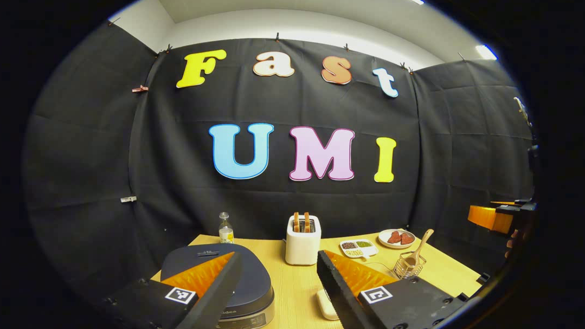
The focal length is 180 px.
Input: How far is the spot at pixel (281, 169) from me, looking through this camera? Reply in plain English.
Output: Along the camera's viewing axis, the spot at pixel (281, 169) is 84.5 cm out.
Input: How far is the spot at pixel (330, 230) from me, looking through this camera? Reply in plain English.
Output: Along the camera's viewing axis, the spot at pixel (330, 230) is 83.7 cm out.
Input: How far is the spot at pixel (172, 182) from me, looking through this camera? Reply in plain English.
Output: Along the camera's viewing axis, the spot at pixel (172, 182) is 74.0 cm out.
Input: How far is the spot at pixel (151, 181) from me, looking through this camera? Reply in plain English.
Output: Along the camera's viewing axis, the spot at pixel (151, 181) is 70.6 cm out.
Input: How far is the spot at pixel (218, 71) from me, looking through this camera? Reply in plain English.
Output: Along the camera's viewing axis, the spot at pixel (218, 71) is 81.3 cm out.
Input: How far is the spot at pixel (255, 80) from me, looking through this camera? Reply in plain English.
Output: Along the camera's viewing axis, the spot at pixel (255, 80) is 84.7 cm out.
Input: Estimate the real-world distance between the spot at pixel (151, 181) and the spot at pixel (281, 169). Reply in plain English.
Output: The real-world distance between the spot at pixel (151, 181) and the spot at pixel (281, 169) is approximately 71.8 cm.
